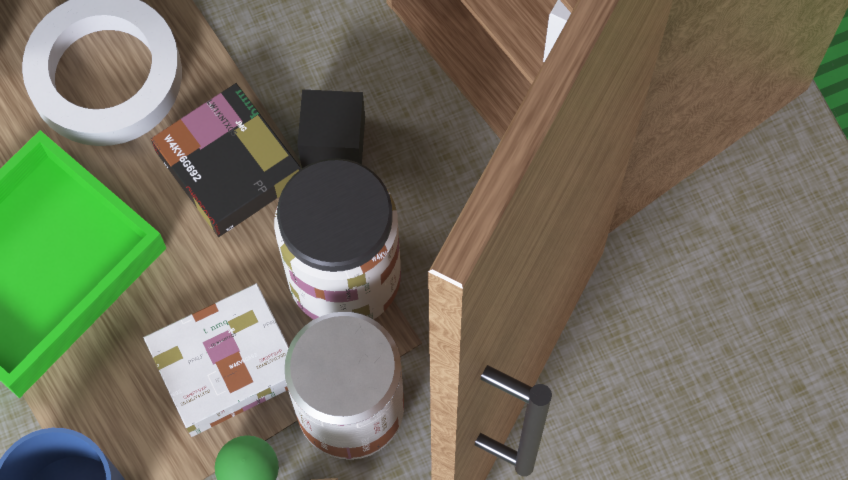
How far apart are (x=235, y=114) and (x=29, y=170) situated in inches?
6.10

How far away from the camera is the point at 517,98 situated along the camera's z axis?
4.120 ft

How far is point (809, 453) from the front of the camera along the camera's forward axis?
117.2 cm

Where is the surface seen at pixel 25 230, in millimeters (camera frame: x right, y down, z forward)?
(-286, -7, 1225)

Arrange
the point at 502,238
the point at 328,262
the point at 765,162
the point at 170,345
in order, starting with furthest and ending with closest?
the point at 765,162 > the point at 170,345 > the point at 328,262 > the point at 502,238

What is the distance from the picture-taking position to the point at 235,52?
1.28m

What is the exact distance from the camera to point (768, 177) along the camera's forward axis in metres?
1.24

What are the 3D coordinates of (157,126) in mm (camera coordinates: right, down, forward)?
(-196, -83, 1255)

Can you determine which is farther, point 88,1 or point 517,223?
point 88,1

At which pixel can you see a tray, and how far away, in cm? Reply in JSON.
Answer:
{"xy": [60, 257], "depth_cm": 121.8}

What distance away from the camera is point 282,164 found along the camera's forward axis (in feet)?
3.98

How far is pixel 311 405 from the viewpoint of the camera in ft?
3.51

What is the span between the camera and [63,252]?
1219 mm

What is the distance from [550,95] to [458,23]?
640mm

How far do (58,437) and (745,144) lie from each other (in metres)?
0.53

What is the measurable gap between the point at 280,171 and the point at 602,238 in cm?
23.6

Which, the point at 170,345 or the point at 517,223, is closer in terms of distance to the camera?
the point at 517,223

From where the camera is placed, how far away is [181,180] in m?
1.21
